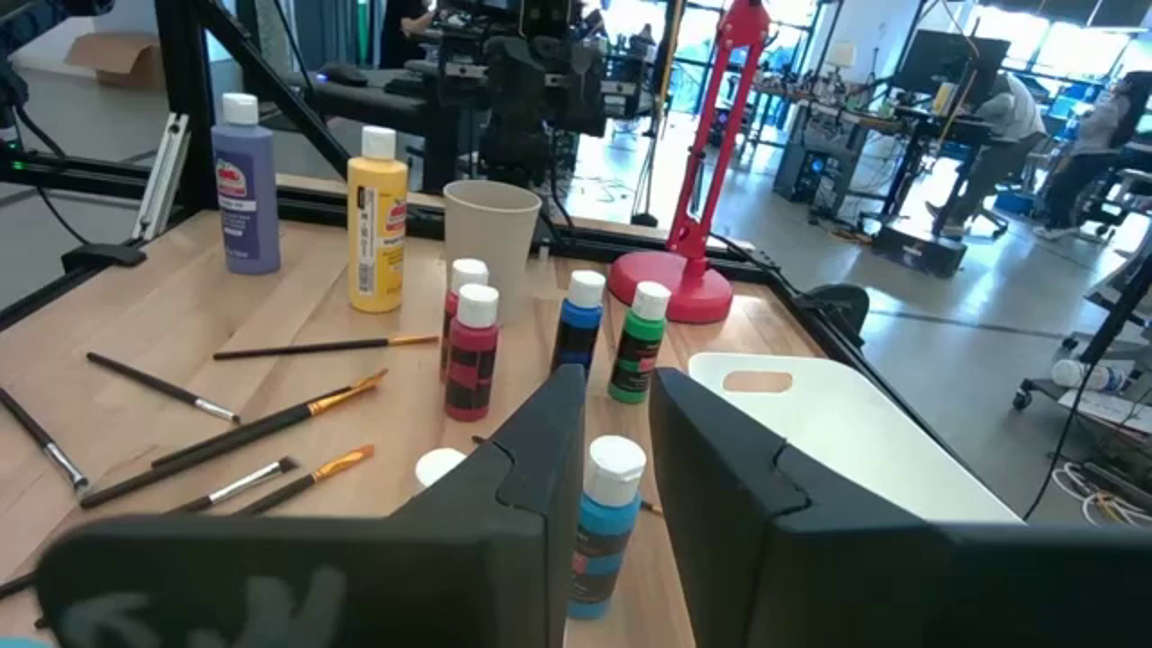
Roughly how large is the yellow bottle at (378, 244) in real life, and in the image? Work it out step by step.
Actual size ≈ 16.3 cm
Opposite edges: (378, 128), (378, 312)
Size in the image = 312 - 128 = 184 px
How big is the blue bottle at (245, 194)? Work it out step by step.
Actual size ≈ 16.3 cm
Opposite edges: (237, 95), (253, 274)
Size in the image = sqrt((253 - 237)^2 + (274 - 95)^2) = 180 px
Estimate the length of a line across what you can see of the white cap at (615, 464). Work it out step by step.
Actual size ≈ 3.2 cm
Opposite edges: (605, 505), (622, 437)
Size in the image = sqrt((622 - 605)^2 + (505 - 437)^2) = 70 px
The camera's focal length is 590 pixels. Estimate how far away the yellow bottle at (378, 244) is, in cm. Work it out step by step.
Distance = focal length * actual size / size in the image = 590 * 16.3 / 184 = 52.3 cm
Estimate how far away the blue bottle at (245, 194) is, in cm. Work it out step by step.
Distance = focal length * actual size / size in the image = 590 * 16.3 / 180 = 53.4 cm
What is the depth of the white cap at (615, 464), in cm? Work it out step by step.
Distance = focal length * actual size / size in the image = 590 * 3.2 / 70 = 27.0 cm
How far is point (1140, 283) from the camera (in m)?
2.191
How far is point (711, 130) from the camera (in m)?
0.621
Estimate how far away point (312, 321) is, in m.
0.512
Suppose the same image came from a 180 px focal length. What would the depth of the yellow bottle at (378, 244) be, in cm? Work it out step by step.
Distance = focal length * actual size / size in the image = 180 * 16.3 / 184 = 15.9 cm
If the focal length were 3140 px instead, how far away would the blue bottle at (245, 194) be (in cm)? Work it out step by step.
Distance = focal length * actual size / size in the image = 3140 * 16.3 / 180 = 284.3 cm
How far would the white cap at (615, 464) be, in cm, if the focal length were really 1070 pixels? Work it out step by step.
Distance = focal length * actual size / size in the image = 1070 * 3.2 / 70 = 48.9 cm
